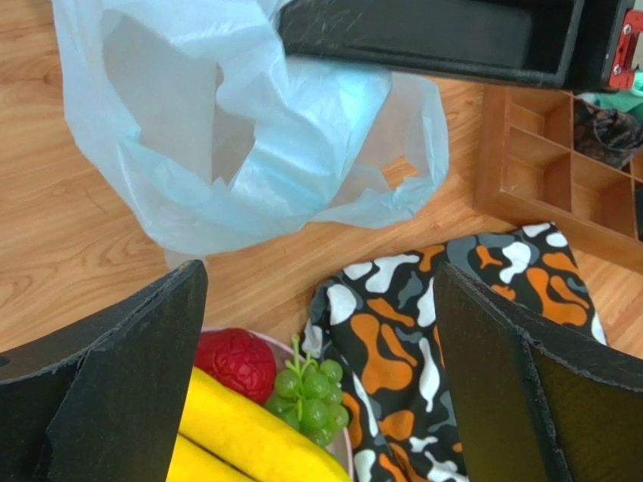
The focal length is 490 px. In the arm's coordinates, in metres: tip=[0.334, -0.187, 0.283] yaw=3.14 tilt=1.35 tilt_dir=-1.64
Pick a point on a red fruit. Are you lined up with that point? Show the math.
Red fruit: at (233, 356)
Spot straight below the gripper: (233, 375)
Offset right in the picture ≈ -0.001 m
Offset up in the picture ≈ 0.012 m
Picture right, in the arm's axes = (cos(yaw), sin(yaw)) = (cos(3.14), sin(3.14)) = (-1.000, 0.002)
Picture up, in the arm's axes = (-sin(yaw), cos(yaw)) = (-0.002, -1.000)
Move = offset right × picture right + offset up × picture up = -0.001 × (-1.000, 0.002) + 0.012 × (-0.002, -1.000) = (0.001, -0.012) m
New position = tip + move = (0.334, -0.187) + (0.001, -0.012) = (0.335, -0.199) m
Length of the move = √(0.001² + (-0.012)²) = 0.012 m
Lined up (within 0.02 m)? 0.012 < 0.02, so yes
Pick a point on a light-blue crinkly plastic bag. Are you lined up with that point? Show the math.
Light-blue crinkly plastic bag: at (240, 138)
Spot straight below the gripper: (233, 375)
Offset right in the picture ≈ -0.028 m
Offset up in the picture ≈ 0.045 m
Picture right, in the arm's axes = (cos(yaw), sin(yaw)) = (cos(3.14), sin(3.14)) = (-1.000, 0.002)
Picture up, in the arm's axes = (-sin(yaw), cos(yaw)) = (-0.002, -1.000)
Move = offset right × picture right + offset up × picture up = -0.028 × (-1.000, 0.002) + 0.045 × (-0.002, -1.000) = (0.028, -0.045) m
New position = tip + move = (0.334, -0.187) + (0.028, -0.045) = (0.362, -0.232) m
Length of the move = √(0.028² + (-0.045)²) = 0.053 m
Lined up (within 0.02 m)? 0.053 ≥ 0.02, so no
